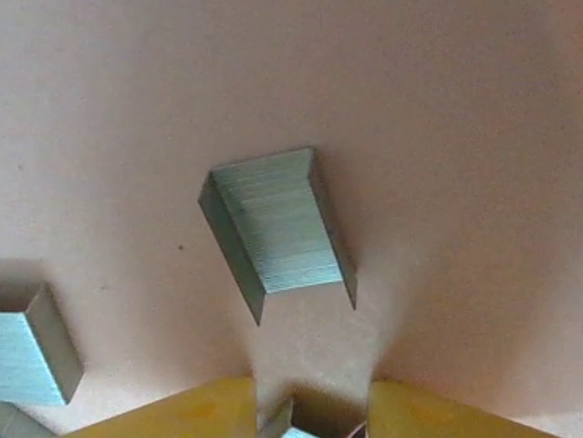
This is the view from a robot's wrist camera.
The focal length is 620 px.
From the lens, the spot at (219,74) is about 6.3 cm away.
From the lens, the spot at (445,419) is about 7.7 cm away.
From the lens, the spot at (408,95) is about 6.2 cm away.
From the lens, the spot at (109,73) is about 6.4 cm away.
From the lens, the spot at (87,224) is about 7.8 cm away.
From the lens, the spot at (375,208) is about 7.1 cm away.
